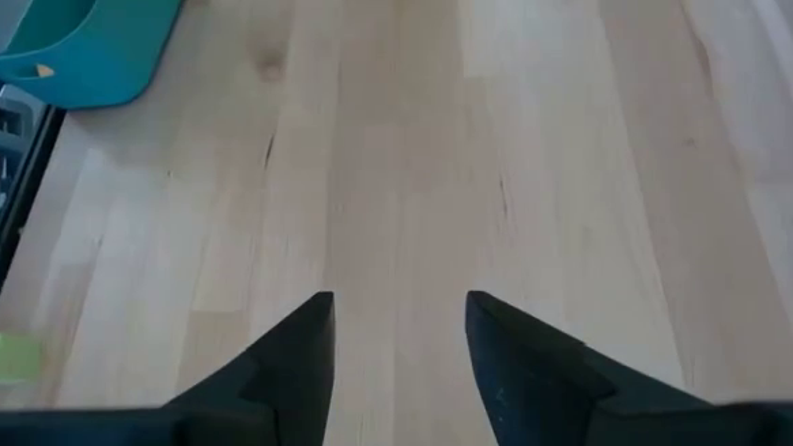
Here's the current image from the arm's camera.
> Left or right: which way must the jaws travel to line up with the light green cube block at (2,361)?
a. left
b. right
a.
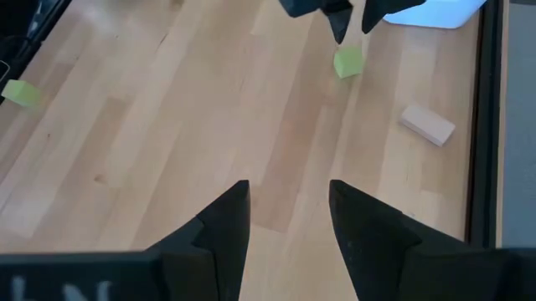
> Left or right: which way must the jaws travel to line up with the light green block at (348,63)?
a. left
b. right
b.
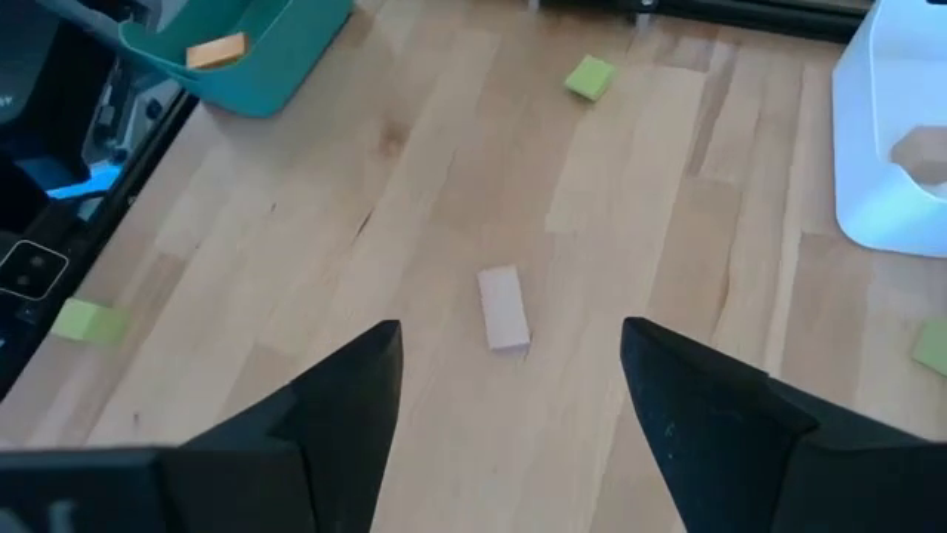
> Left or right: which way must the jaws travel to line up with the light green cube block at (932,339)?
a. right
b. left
a.
